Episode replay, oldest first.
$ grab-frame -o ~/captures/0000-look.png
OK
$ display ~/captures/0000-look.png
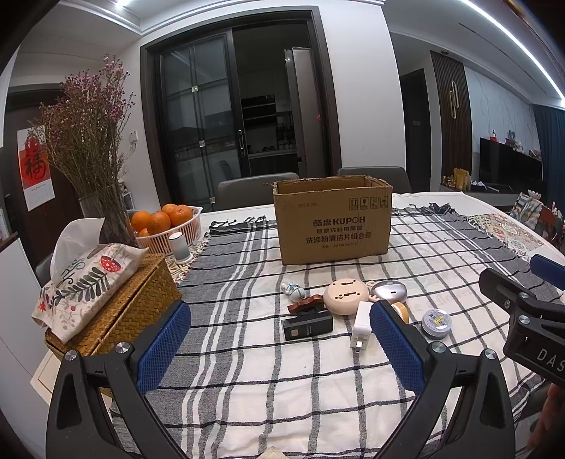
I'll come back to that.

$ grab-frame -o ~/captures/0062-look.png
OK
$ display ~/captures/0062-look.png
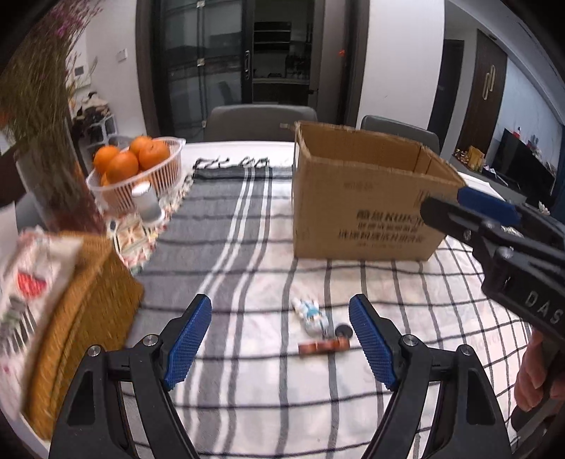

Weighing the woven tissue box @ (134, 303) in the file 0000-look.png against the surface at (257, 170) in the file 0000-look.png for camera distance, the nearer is the woven tissue box @ (134, 303) in the file 0000-look.png.
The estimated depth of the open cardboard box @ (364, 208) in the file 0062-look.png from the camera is 23 cm.
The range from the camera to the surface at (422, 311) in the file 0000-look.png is 28 cm.
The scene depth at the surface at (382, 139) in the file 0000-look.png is 147 cm.
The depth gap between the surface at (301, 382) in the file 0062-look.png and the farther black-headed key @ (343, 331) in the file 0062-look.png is 4 cm.
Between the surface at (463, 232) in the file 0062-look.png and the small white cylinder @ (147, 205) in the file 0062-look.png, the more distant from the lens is the small white cylinder @ (147, 205) in the file 0062-look.png.
